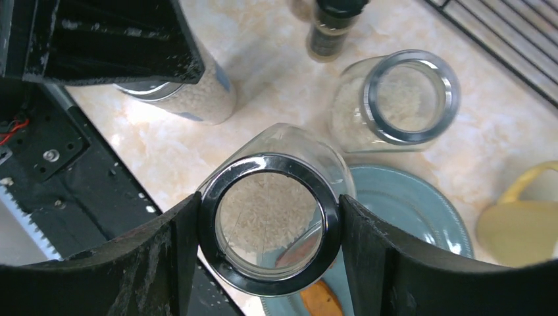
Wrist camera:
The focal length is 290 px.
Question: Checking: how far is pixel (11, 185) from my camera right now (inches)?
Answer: That's 12.4 inches.

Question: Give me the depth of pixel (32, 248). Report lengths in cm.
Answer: Maybe 31.5 centimeters.

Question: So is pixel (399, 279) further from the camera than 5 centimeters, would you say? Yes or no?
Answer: yes

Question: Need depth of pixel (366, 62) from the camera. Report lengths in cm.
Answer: It's roughly 29.7 centimeters from the lens.

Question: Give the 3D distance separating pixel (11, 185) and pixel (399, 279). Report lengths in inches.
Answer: That's roughly 16.1 inches.

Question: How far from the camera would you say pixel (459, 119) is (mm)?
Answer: Approximately 304 millimeters.

